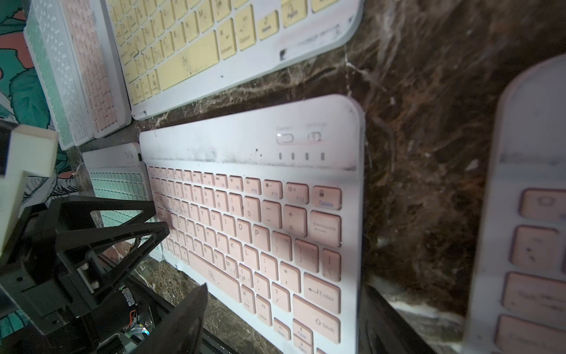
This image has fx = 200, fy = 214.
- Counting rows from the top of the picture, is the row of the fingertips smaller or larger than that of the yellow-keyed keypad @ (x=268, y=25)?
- The row number is larger for the fingertips.
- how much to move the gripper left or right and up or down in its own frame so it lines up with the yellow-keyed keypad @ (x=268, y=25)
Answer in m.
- It's 0.008m left and 0.111m up.
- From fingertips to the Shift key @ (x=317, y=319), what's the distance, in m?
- I'd put it at 0.036m.
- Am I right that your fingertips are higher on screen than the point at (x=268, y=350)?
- Yes.
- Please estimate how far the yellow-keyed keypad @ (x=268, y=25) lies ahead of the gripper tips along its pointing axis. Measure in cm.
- Approx. 6.9cm.
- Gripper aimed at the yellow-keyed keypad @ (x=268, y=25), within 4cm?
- No
